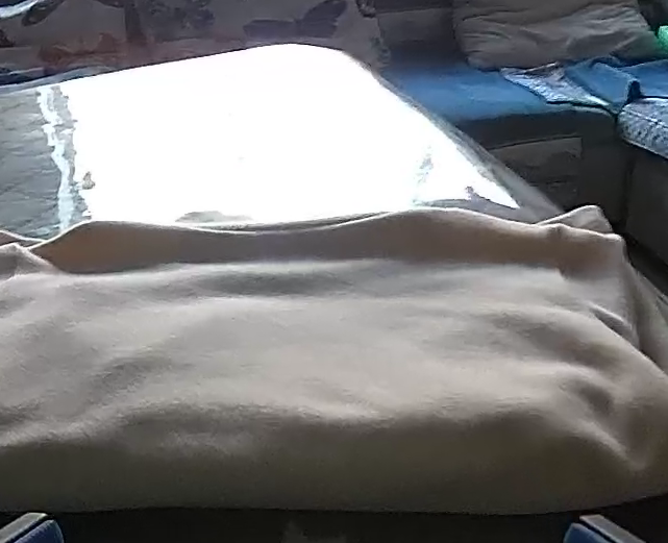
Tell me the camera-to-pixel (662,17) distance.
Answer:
219.4 cm
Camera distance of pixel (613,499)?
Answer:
19.3 cm
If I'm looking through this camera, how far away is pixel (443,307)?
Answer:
26.6 cm
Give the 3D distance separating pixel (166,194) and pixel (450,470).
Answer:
26.9 cm
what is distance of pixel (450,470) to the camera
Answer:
19.8 cm
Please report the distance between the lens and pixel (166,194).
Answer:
41.8 cm
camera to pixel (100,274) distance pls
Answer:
30.9 cm
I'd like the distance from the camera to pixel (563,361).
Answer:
23.2 cm
